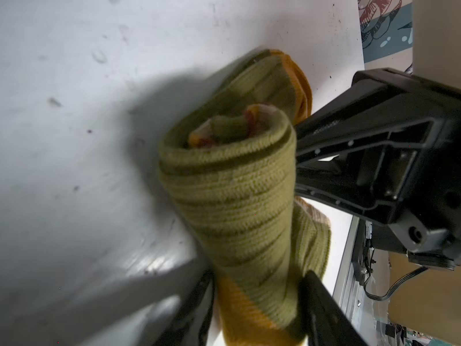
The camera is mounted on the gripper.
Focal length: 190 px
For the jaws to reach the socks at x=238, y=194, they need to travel 0.5 cm to the left, 5.2 cm up and 0.8 cm back.
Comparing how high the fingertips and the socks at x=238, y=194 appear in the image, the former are lower.
